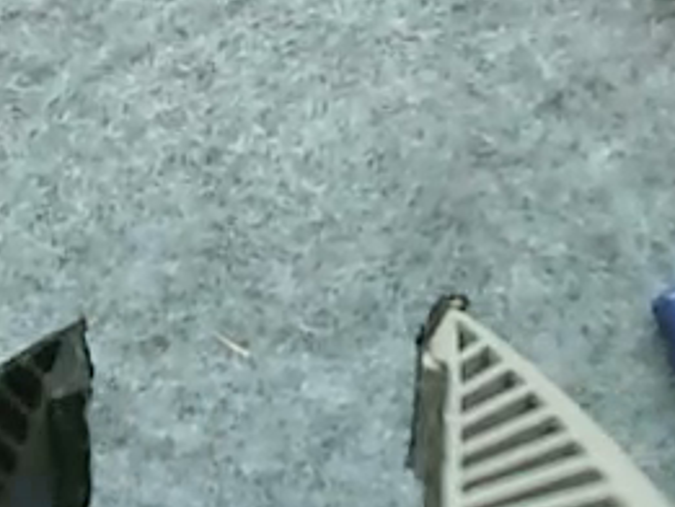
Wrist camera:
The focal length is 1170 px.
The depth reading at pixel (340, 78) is 159 mm.
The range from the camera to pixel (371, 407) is 151 mm.
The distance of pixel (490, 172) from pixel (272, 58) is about 33 mm.
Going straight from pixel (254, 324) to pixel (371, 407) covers 18 mm.
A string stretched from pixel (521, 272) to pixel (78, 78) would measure 66 mm.
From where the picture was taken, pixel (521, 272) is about 152 mm away.
